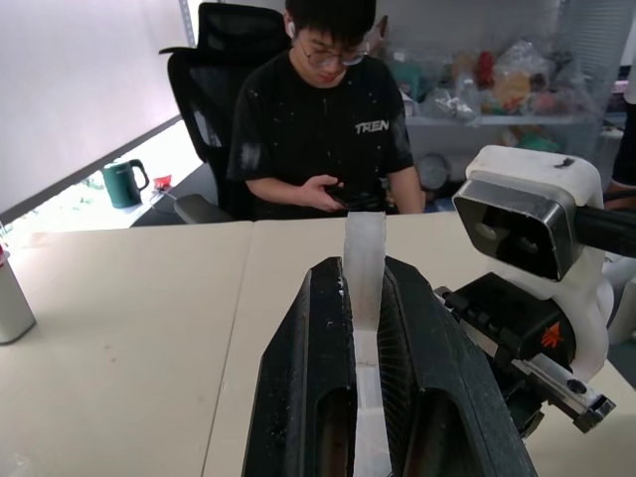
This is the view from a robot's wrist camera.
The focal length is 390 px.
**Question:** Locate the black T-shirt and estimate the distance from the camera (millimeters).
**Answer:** x=324, y=128, 949 millimeters

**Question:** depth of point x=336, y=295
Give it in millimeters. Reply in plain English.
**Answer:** Close to 79 millimeters.

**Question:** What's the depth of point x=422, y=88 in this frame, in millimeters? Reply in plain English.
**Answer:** I'd estimate 1485 millimeters.

